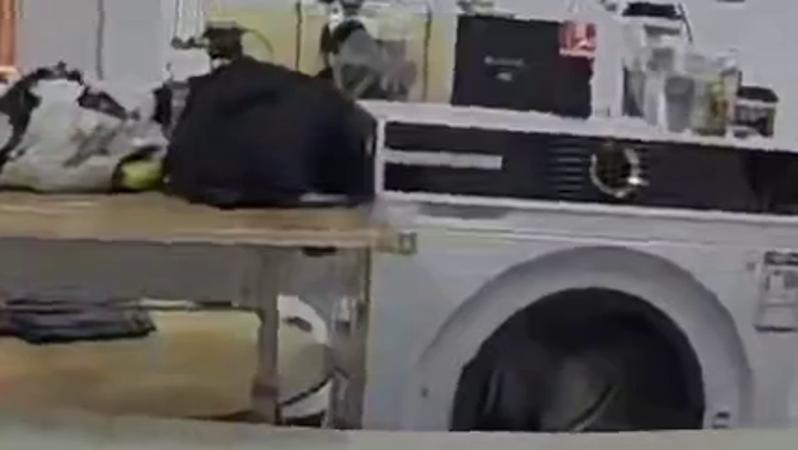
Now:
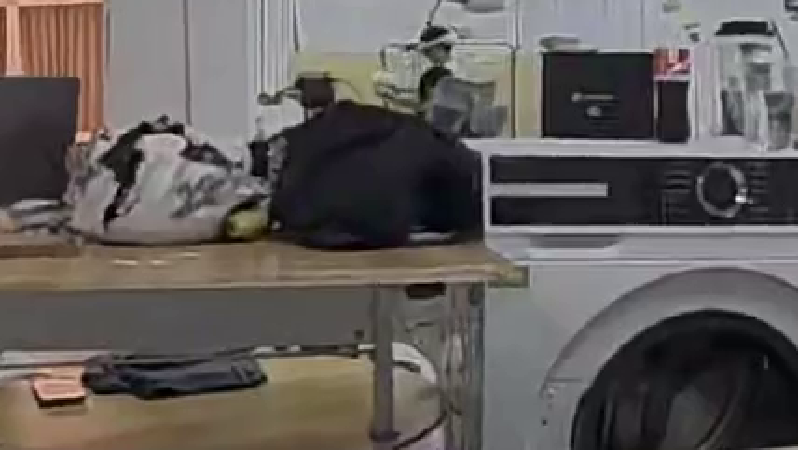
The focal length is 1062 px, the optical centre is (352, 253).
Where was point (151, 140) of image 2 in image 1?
[49, 86]
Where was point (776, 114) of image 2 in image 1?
[676, 98]
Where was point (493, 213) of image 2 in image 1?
[385, 179]
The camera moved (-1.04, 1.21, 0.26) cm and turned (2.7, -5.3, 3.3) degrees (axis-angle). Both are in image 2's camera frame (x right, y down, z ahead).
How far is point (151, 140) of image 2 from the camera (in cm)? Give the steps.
In image 1: (49, 86)
Lens distortion: too large to triangulate
Depth by eye ≈ 126.1 cm
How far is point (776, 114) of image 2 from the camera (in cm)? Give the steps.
In image 1: (676, 98)
Lens distortion: too large to triangulate
Depth by eye ≈ 134.2 cm
